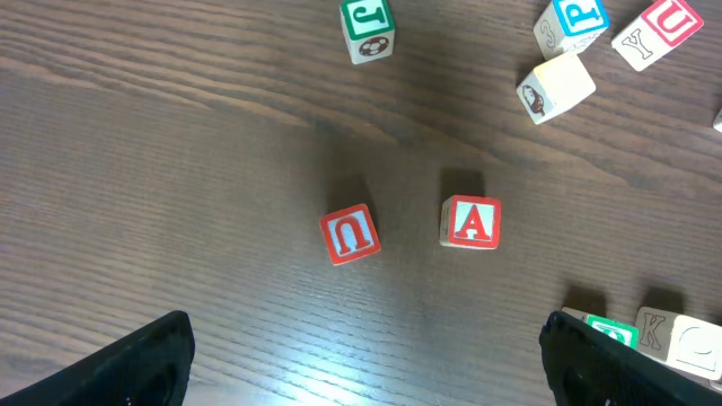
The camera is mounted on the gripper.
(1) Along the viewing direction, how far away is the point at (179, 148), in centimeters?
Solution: 25.8 cm
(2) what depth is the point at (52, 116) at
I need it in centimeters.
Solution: 26.3 cm
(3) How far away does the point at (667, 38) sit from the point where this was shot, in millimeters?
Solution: 231 mm
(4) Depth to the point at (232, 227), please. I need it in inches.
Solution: 9.8 in
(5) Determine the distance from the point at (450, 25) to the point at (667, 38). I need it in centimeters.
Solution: 13.7 cm
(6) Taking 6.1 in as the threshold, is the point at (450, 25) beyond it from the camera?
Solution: yes
